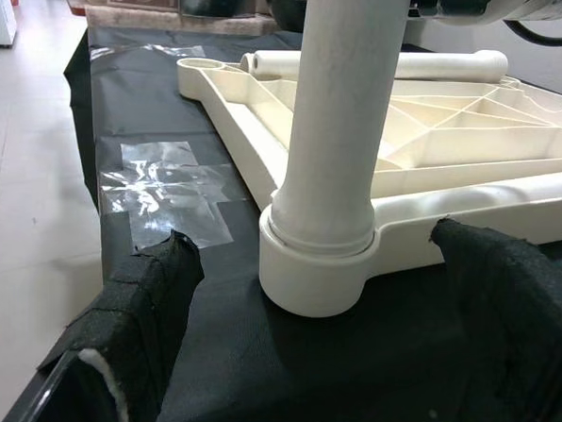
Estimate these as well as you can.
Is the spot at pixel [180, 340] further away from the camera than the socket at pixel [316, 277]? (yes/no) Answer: No
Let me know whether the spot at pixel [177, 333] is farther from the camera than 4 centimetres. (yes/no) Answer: Yes
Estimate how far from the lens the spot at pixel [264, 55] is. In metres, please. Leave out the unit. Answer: 0.417
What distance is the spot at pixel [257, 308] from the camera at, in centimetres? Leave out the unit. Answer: 17.1
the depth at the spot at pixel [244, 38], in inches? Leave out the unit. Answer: 28.7
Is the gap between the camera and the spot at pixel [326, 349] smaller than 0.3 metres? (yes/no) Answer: Yes
